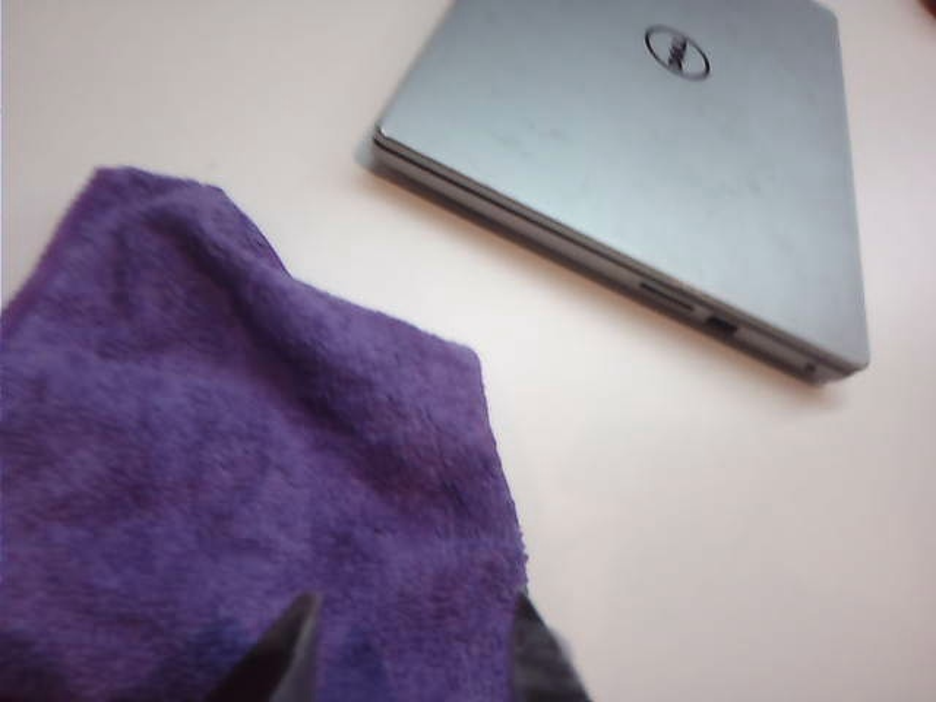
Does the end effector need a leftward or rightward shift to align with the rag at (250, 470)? left
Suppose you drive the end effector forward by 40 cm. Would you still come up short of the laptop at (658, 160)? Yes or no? no
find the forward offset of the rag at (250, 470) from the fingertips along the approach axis 6.5 cm
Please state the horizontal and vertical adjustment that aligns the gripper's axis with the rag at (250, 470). left: 4.8 cm, down: 2.6 cm
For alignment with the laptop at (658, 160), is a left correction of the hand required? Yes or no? no
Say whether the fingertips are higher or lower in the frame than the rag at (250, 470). lower
